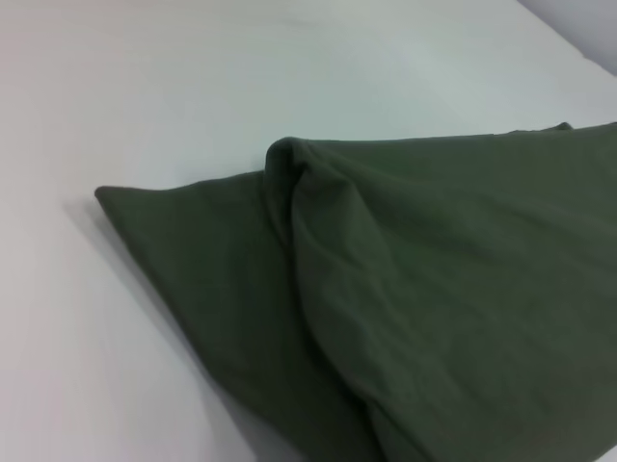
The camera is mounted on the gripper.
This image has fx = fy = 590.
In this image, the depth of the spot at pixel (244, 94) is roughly 41 cm.
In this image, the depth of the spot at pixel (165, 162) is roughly 33 cm.
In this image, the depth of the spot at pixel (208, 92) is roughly 40 cm.
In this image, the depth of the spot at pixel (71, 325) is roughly 23 cm.
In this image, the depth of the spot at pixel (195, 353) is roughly 24 cm.
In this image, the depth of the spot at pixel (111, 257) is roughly 26 cm.
